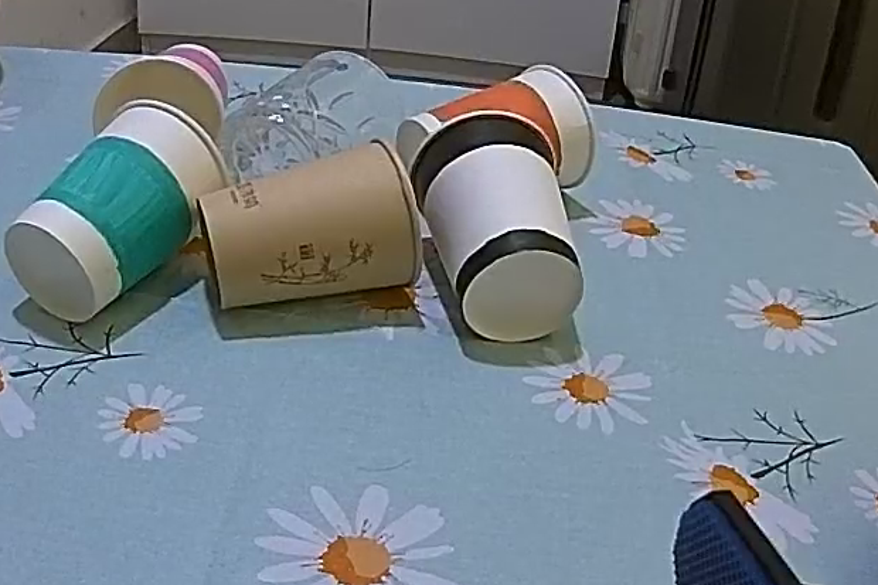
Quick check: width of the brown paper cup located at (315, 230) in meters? 0.057 m
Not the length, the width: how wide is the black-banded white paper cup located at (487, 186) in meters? 0.059 m
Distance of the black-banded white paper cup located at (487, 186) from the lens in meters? 0.378 m
